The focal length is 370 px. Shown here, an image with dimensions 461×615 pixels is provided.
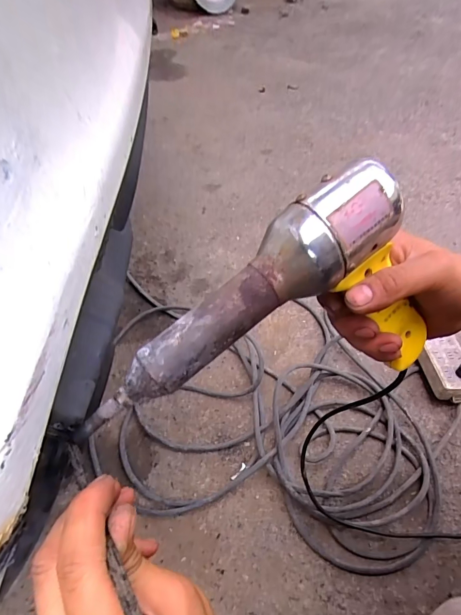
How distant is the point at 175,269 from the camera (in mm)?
899

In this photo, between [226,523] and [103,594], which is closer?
[103,594]

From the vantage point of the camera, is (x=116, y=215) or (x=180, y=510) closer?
(x=116, y=215)

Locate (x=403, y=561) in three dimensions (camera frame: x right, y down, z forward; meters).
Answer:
(0.229, 0.339, 0.407)

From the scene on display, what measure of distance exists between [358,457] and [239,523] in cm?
20.8

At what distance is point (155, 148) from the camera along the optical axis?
49.73 inches

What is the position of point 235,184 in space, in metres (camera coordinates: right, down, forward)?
(0.024, -0.312, 1.093)

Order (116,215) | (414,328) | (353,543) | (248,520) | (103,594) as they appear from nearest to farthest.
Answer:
(103,594) < (414,328) < (116,215) < (353,543) < (248,520)

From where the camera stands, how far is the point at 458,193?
96.8cm

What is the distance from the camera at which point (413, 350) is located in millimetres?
272

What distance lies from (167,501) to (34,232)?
46.4cm

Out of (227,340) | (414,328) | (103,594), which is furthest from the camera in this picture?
(414,328)

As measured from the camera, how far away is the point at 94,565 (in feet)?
0.468

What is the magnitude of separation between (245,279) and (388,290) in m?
0.091

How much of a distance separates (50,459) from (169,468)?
382 millimetres

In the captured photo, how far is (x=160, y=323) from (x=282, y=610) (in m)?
0.547

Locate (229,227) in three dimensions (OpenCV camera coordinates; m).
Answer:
(0.005, -0.179, 0.975)

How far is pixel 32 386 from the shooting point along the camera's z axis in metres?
0.167

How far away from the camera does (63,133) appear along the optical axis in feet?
0.728

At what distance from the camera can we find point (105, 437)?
61.6 cm

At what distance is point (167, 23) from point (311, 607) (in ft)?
6.795

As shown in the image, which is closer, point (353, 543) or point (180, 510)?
point (353, 543)

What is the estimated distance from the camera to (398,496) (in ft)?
1.517
